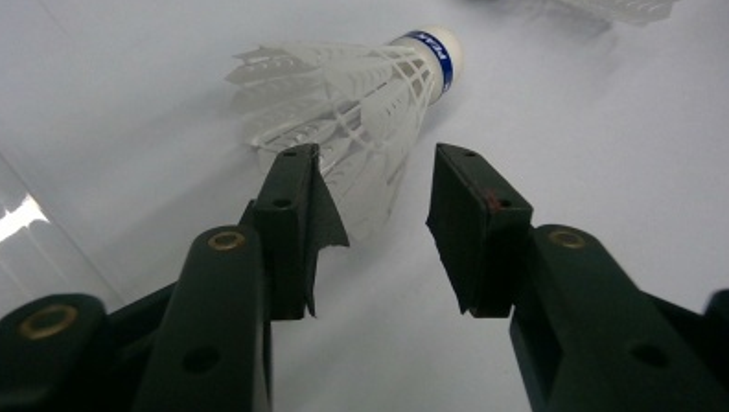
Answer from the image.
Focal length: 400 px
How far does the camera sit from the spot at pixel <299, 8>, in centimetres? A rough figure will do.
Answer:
That's 15 cm.
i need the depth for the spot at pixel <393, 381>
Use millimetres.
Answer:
Close to 140 mm.
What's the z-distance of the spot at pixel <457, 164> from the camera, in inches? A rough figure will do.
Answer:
I'd estimate 4 in.
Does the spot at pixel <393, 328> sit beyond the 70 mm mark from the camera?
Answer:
yes
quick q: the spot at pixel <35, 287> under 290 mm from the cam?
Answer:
yes
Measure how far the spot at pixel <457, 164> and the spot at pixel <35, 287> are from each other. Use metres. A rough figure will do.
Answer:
About 0.13 m.
